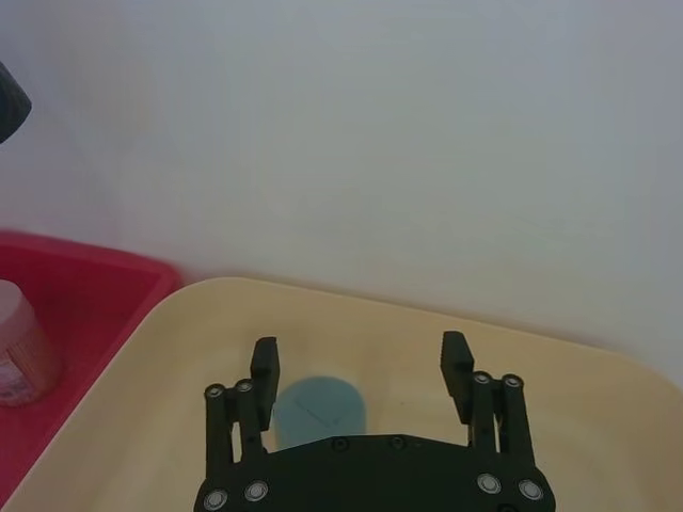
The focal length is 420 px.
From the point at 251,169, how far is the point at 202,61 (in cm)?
6.6

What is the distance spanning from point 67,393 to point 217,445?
0.248 metres

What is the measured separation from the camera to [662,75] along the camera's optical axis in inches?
7.34

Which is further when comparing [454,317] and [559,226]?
[454,317]

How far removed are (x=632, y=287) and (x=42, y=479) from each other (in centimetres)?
33.9

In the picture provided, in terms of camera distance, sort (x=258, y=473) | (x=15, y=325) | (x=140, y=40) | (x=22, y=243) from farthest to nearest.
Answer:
1. (x=22, y=243)
2. (x=15, y=325)
3. (x=140, y=40)
4. (x=258, y=473)

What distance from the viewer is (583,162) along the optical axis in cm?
21.6

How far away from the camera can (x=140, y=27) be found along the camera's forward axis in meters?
0.218

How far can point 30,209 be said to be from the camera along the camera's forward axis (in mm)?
321

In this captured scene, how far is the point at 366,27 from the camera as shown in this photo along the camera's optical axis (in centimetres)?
19.7

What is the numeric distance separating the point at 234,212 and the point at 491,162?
0.167 metres

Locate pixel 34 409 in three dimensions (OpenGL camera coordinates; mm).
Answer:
(-218, -108, -293)

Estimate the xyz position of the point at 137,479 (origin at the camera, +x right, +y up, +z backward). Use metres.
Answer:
(-0.131, -0.142, -0.264)

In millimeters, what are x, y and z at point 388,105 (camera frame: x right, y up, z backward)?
(24, 79, -218)

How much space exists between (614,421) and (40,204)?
45.0cm

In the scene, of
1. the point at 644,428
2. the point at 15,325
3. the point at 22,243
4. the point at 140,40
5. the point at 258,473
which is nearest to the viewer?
the point at 258,473

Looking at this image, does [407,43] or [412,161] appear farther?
[412,161]

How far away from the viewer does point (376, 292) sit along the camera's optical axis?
0.306 m

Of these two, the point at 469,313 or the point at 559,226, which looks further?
the point at 469,313

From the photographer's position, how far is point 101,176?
289mm

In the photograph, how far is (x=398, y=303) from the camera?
12.09 inches

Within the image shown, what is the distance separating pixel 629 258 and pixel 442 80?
0.153 meters

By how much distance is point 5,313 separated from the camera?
0.837 feet
